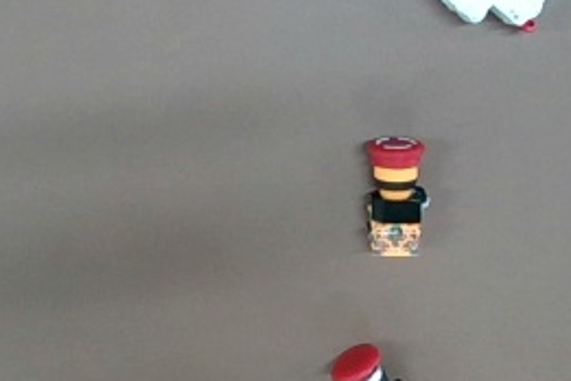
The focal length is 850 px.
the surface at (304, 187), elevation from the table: 0.00 m
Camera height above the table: 0.58 m
